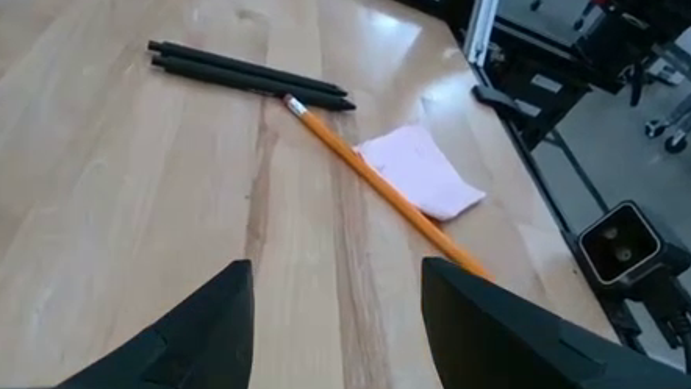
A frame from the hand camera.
Tell which is farther away: point (669, 189) or point (336, 94).
That's point (669, 189).
What's the depth to point (346, 317)? A rough figure will do.
Its depth is about 23 centimetres.
How far would I have to move to get from point (669, 189) to point (346, 317) in a straight line? A rough figure will do.
Approximately 342 centimetres.
Say the depth of point (113, 55). A rough figure will do.
29 centimetres, roughly.
Depth reading at point (496, 244)? A rough figure will do.
It's roughly 33 centimetres from the lens.
What's farther from the viewpoint: point (28, 197) or point (293, 107)?
It would be point (293, 107).
what's the real distance point (336, 94) to point (293, 107)
A rough figure will do.
Just about 5 centimetres.
